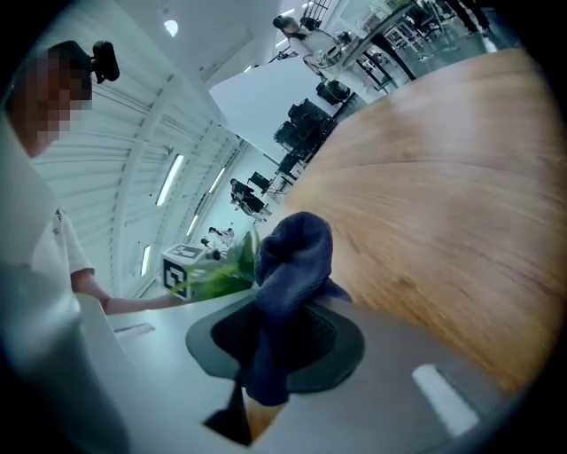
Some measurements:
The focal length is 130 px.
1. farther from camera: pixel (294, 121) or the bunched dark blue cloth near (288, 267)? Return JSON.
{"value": "pixel (294, 121)"}
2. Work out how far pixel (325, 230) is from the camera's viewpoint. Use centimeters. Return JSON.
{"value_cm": 8.8}
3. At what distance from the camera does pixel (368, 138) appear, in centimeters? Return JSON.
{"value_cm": 33.9}
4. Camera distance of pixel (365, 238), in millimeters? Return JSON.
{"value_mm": 190}
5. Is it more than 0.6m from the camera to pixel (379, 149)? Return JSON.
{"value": false}
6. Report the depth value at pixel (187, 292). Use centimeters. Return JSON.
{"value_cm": 15.6}
